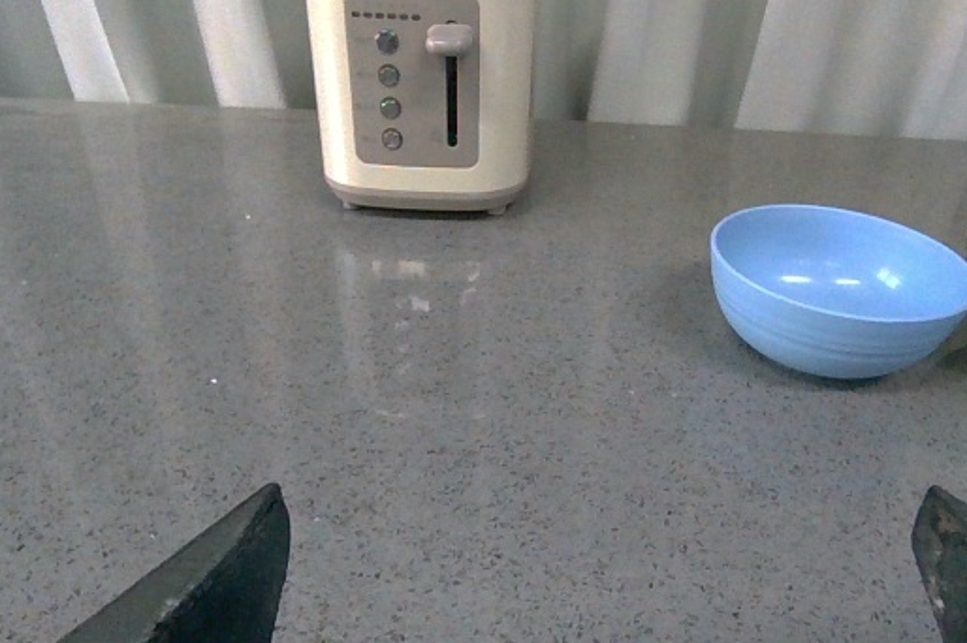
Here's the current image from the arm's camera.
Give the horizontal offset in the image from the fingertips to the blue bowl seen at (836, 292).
17.6 cm right
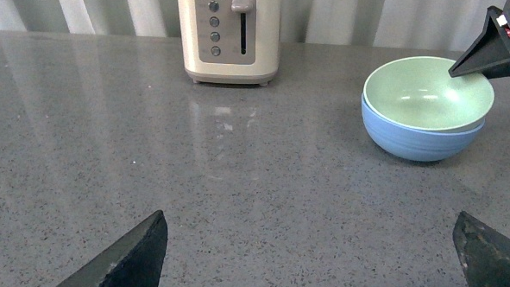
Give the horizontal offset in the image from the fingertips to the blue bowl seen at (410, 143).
13.0 cm right
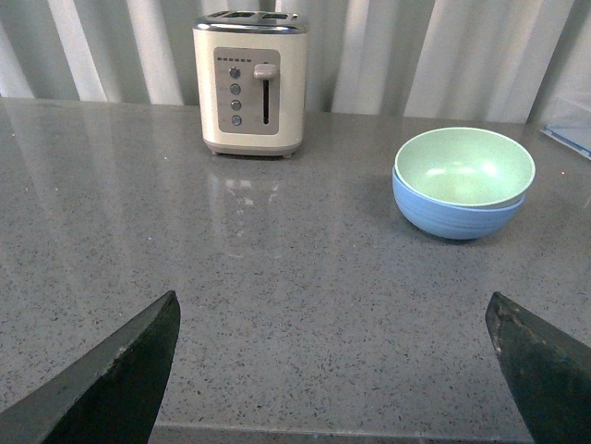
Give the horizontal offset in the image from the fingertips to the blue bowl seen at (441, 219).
13.2 cm right
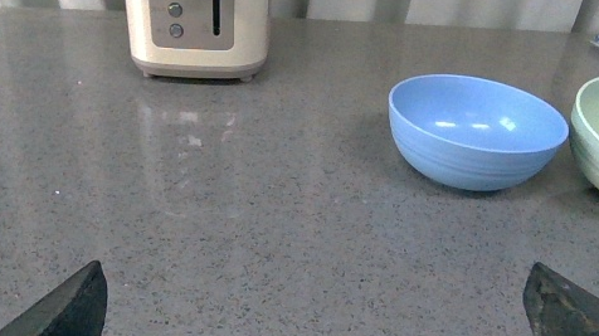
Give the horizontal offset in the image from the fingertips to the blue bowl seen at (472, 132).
17.6 cm right
